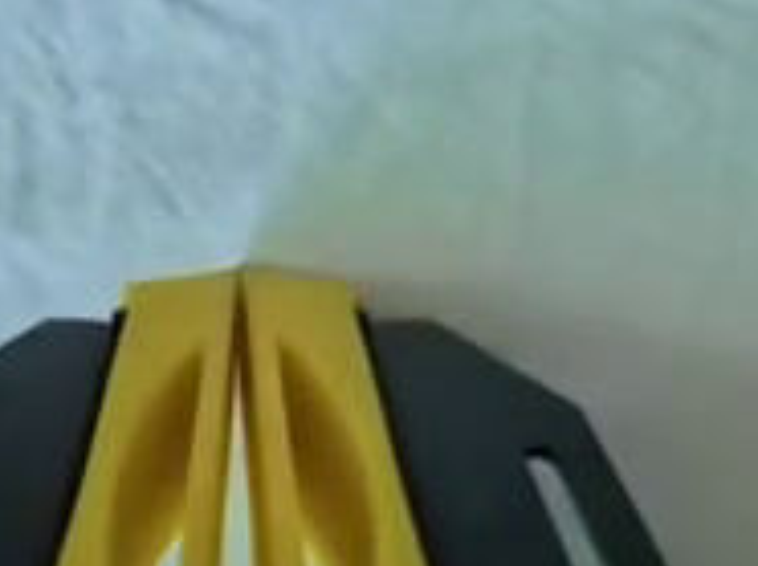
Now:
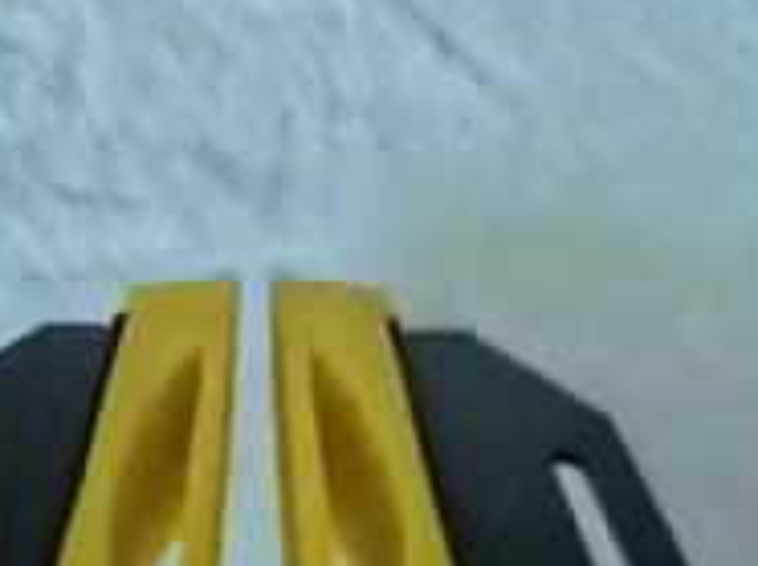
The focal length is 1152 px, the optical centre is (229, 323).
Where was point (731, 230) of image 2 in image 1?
[512, 114]
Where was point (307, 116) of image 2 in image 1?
[40, 107]
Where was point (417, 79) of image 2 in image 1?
[146, 37]
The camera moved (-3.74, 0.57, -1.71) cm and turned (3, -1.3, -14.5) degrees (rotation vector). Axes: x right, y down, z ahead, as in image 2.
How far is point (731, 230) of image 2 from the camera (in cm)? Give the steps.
In image 1: (512, 114)
Lens distortion: too large to triangulate
Depth by eye ≈ 20.8 cm
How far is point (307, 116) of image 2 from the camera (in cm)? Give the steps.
In image 1: (40, 107)
Lens distortion: small
Corrected for the turn = (40, 107) rotated by (-3, 1.3, 14.5) degrees = (120, 132)
Shift in x = 120 - 307 = -187 px
Pixels from centre = 120 - 229 = -109 px
Depth = (focal length * move right - pixels from centre * move ahead) / shift = (1152 * (-3.74) - (-109) * (-1.71)) / (-187) = (-4308.48 - 186.39) / (-187) = -4494.87 / (-187) = 24.0 cm
